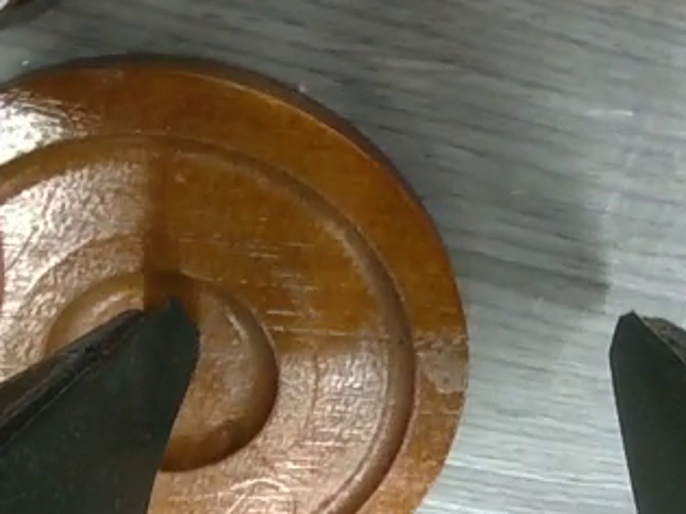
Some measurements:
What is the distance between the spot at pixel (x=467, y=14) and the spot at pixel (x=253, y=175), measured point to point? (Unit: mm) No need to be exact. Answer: 44 mm.
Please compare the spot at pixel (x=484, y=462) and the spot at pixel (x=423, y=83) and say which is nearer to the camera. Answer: The spot at pixel (x=423, y=83).
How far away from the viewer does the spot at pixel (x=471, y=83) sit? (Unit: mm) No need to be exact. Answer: 143 mm.
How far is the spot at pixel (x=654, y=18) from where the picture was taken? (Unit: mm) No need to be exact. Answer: 139 mm.
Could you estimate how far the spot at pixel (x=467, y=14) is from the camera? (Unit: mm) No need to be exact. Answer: 139 mm.
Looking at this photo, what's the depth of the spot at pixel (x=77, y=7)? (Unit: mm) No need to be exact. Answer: 139 mm.
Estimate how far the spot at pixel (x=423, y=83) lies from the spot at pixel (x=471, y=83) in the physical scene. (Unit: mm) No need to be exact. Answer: 8 mm.
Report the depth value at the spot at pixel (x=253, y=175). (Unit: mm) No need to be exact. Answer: 142 mm.
